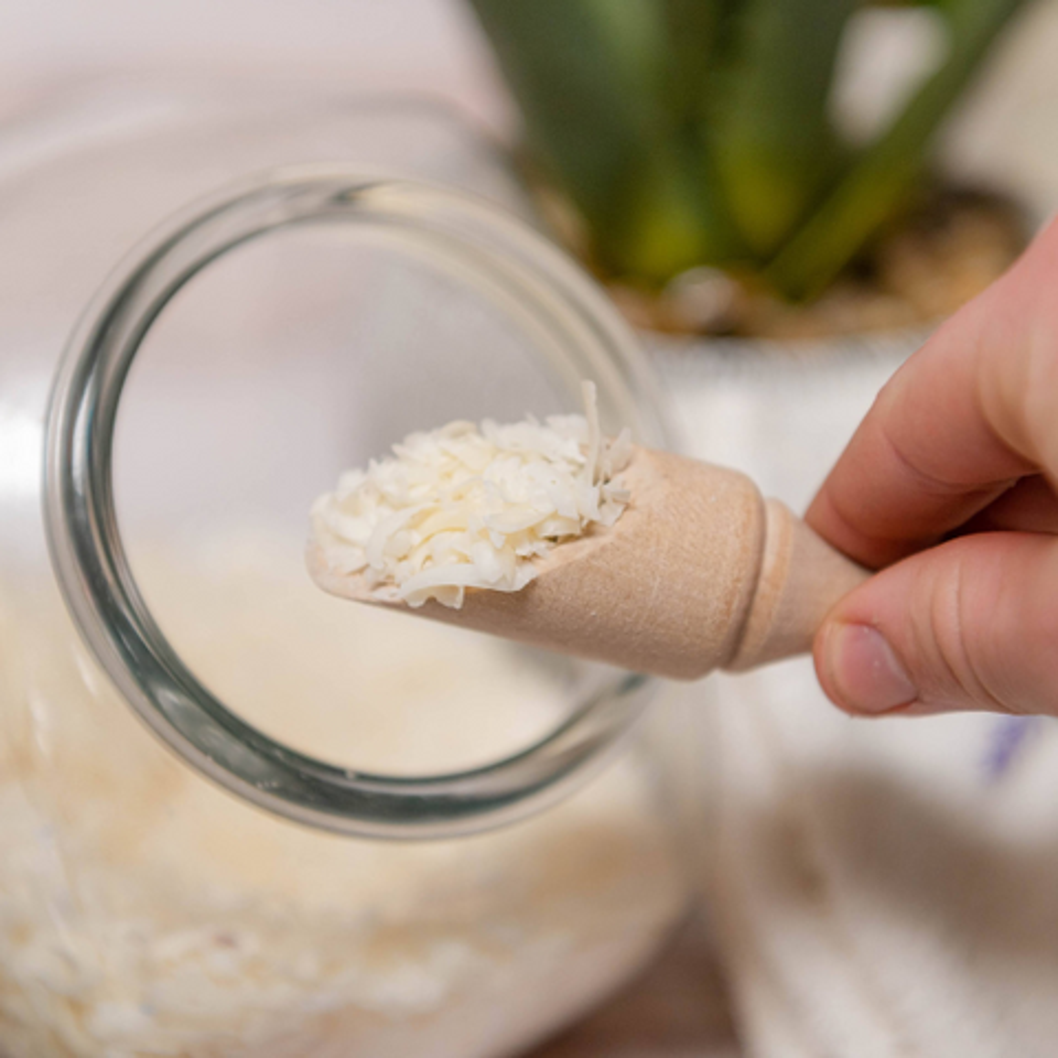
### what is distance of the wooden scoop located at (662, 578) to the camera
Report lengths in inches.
About 7.3 inches

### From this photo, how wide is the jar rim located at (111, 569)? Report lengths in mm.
About 84 millimetres

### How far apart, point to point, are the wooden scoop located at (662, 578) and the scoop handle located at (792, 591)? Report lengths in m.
About 0.018 metres

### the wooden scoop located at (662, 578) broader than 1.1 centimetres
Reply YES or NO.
YES

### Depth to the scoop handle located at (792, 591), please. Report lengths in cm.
About 19.4 centimetres

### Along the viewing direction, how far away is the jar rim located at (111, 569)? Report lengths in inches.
About 7.7 inches

